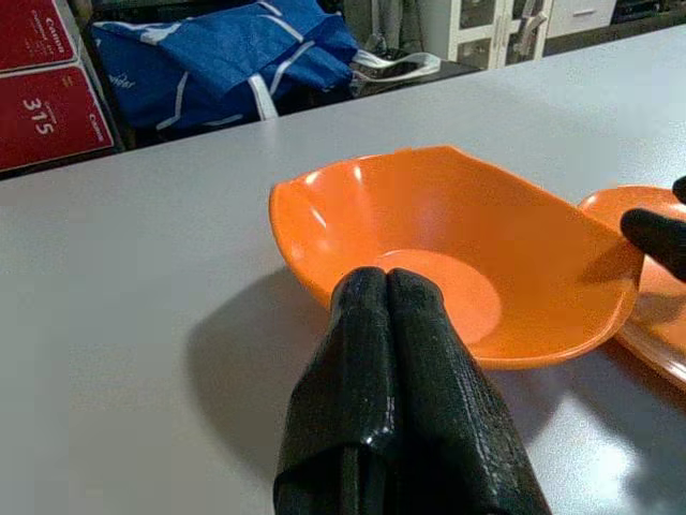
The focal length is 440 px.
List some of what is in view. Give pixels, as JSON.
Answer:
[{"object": "bowl", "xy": [450, 230]}]

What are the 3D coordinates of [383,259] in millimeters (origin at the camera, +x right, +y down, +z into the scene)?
(24, 2, 309)

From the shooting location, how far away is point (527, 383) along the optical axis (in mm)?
223

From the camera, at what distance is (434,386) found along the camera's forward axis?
0.201 ft

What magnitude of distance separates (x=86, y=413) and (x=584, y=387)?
256 mm

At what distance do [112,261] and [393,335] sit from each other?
1.095ft

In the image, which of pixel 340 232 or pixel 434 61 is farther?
pixel 434 61

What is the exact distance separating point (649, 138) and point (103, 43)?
2.136 ft

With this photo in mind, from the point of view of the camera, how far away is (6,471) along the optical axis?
20.5 cm

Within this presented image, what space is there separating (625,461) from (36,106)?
639 mm

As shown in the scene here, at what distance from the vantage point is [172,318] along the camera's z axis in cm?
28.3

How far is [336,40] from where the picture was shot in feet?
2.289

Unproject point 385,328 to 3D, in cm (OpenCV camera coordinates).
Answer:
(0.6, 1.2, 7.3)

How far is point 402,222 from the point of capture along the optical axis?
0.316m

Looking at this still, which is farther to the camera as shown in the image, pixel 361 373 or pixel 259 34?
pixel 259 34

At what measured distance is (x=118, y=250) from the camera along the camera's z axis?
0.357 meters

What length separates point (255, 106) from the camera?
1.995 feet

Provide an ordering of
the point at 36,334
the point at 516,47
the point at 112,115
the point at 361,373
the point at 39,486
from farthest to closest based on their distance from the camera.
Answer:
the point at 516,47
the point at 112,115
the point at 36,334
the point at 39,486
the point at 361,373
